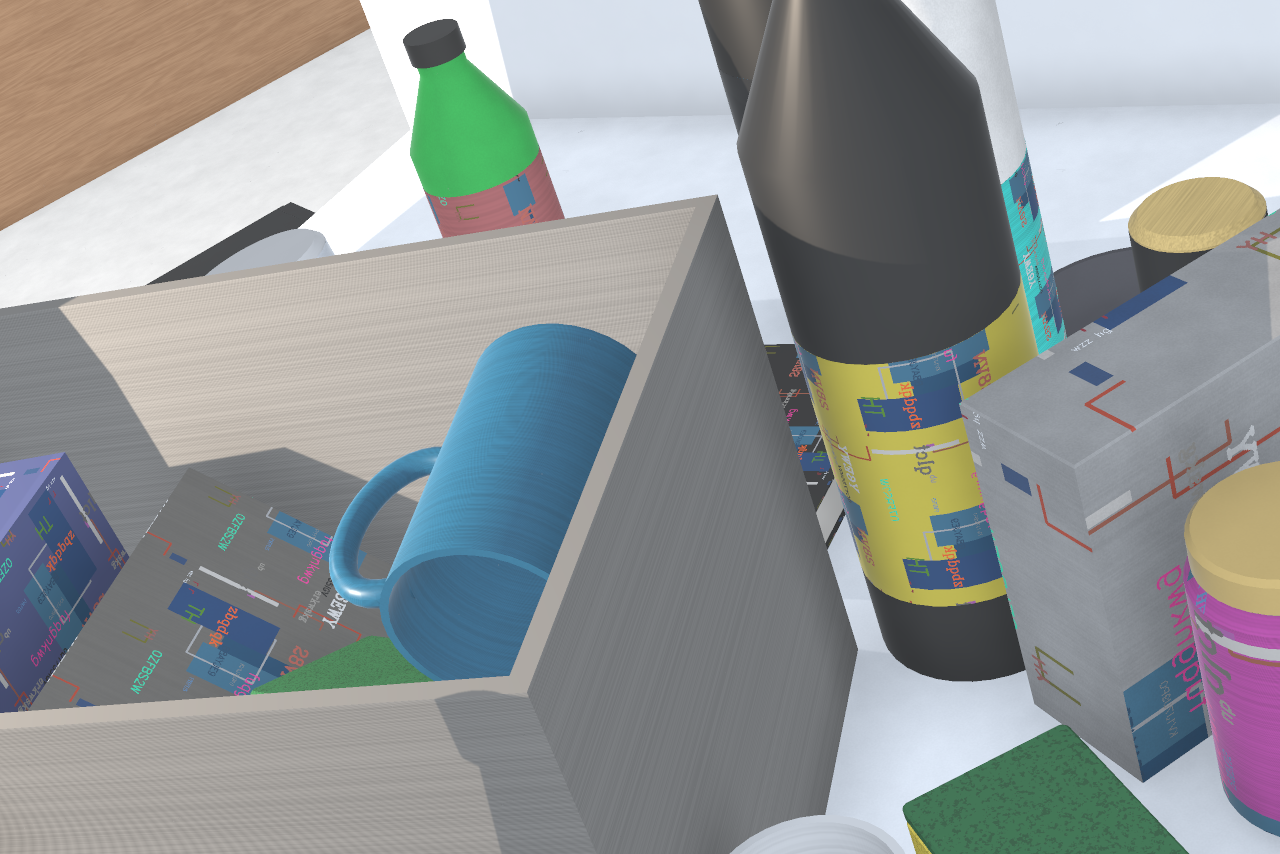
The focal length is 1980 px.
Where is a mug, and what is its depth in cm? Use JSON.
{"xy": [488, 502], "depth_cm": 63.4}
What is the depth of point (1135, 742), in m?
0.708
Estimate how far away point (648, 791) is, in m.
0.582
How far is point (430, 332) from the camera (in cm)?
76.9
